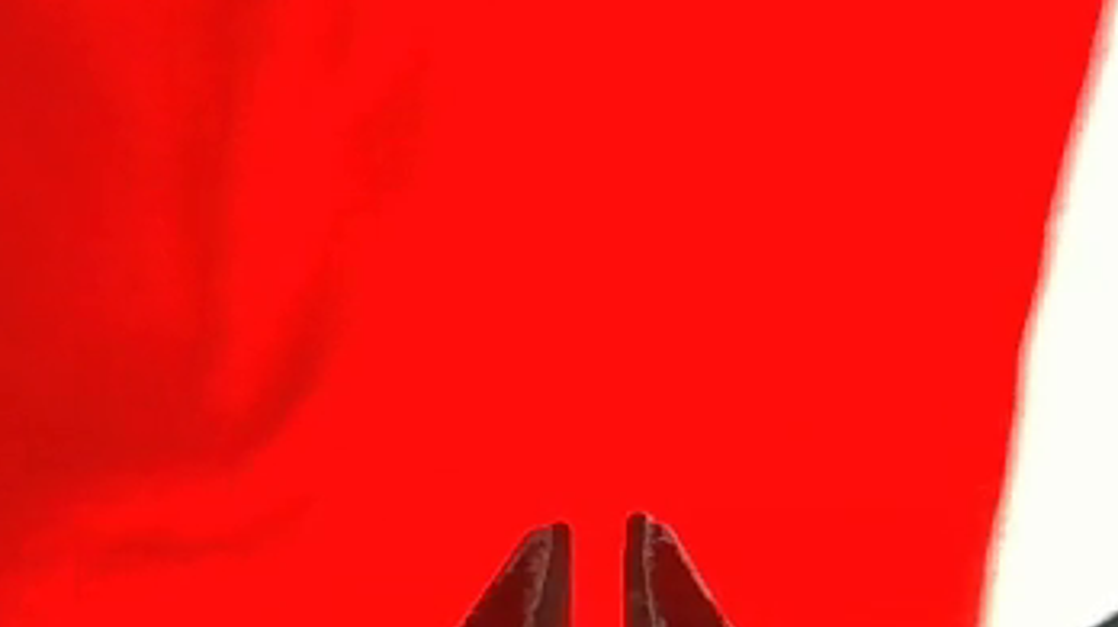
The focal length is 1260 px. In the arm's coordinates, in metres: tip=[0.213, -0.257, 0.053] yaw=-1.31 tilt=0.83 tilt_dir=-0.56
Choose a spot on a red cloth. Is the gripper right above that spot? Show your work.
Red cloth: pixel (300, 107)
Spot straight below the gripper: (401, 447)
Error right in the image ~ -0.012 m
Error up in the image ~ 0.050 m
Image right, in the arm's axes = (cos(yaw), sin(yaw)) = (cos(-1.31), sin(-1.31)) = (0.258, -0.966)
Image up, in the arm's axes = (-sin(yaw), cos(yaw)) = (0.966, 0.258)
Move = error right * image right + error up * image up = -0.012 * (0.258, -0.966) + 0.050 * (0.966, 0.258) = (0.045, 0.024) m
Goal = tip + move = (0.213, -0.257) + (0.045, 0.024) = (0.258, -0.233) m
Distance to move = sqrt(0.045**2 + 0.024**2) = 0.051 m
Lined up (within 0.02 m)? 0.051 >= 0.02, so no
